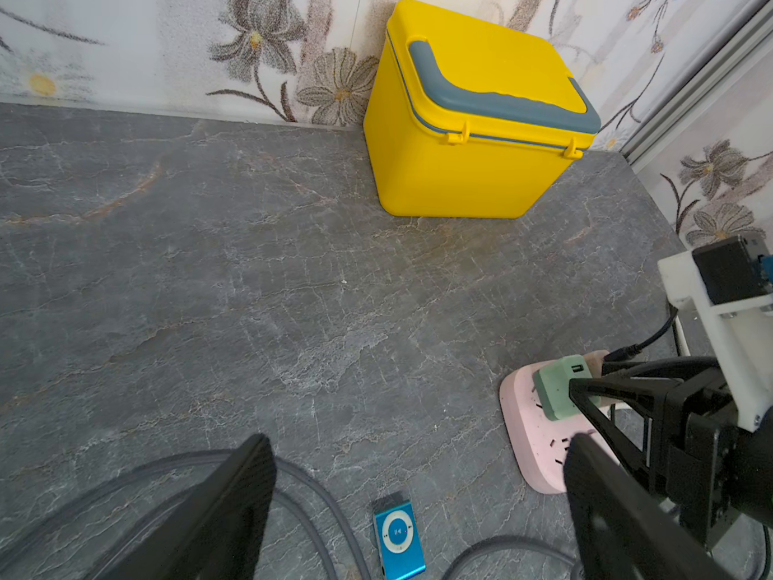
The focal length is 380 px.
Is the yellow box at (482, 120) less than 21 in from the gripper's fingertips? yes
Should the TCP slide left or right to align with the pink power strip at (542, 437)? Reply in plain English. To center on the pink power strip at (542, 437), the arm must translate right.
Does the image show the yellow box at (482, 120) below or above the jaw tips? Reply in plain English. In the image, the yellow box at (482, 120) is above the jaw tips.
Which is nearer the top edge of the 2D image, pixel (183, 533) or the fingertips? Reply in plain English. The fingertips are closer to the top edge than pixel (183, 533).
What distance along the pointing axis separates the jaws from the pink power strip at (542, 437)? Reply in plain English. In the pointing direction, the distance still to close between the jaws and the pink power strip at (542, 437) is 15.3 cm.
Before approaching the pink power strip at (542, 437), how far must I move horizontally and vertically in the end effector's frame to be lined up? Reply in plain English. The in-plane displacement from the gripper axis to the pink power strip at (542, 437) amounts to 10.9 cm to the right and 19.6 cm down.
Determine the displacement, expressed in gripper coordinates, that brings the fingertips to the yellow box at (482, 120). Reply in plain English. Using the gripper's own axes, the move from the fingertips to the yellow box at (482, 120) is 6.0 cm to the right, 2.7 cm up and 27.8 cm forward.
